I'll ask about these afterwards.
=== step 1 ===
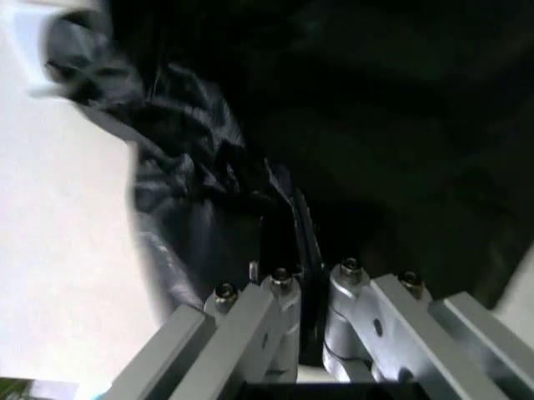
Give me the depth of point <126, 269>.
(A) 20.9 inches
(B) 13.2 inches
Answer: (B)
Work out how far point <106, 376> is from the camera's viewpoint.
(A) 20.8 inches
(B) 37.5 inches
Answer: (A)
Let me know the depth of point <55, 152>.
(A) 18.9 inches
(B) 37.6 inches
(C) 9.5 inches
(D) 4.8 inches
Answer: (C)
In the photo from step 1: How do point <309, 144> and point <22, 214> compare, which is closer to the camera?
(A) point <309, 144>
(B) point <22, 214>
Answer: (A)
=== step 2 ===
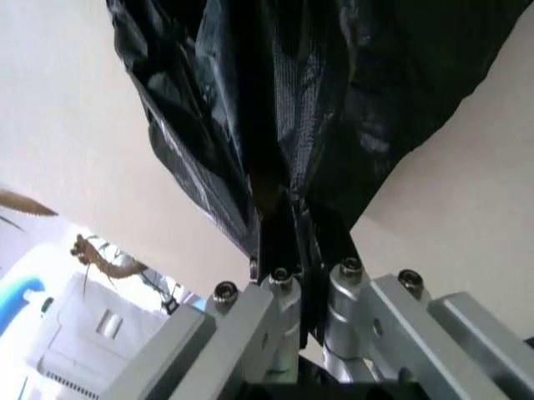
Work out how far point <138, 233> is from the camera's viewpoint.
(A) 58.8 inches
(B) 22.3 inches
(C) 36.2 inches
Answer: (B)
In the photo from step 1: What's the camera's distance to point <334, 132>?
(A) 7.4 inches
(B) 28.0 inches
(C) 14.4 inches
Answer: (A)
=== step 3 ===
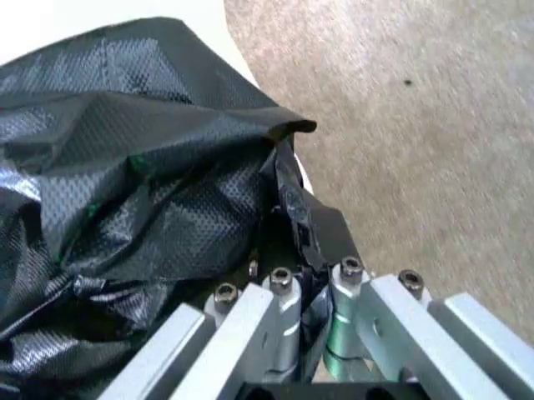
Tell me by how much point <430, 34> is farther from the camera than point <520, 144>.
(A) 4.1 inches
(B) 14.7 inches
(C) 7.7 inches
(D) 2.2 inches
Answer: (D)
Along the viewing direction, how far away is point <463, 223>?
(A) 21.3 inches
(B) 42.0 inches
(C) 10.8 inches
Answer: (C)
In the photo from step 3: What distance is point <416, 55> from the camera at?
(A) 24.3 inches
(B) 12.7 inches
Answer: (B)
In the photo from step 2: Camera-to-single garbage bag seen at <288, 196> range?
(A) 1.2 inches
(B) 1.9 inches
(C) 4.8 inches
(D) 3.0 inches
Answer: (C)
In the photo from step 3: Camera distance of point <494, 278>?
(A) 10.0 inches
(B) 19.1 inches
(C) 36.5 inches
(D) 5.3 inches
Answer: (A)
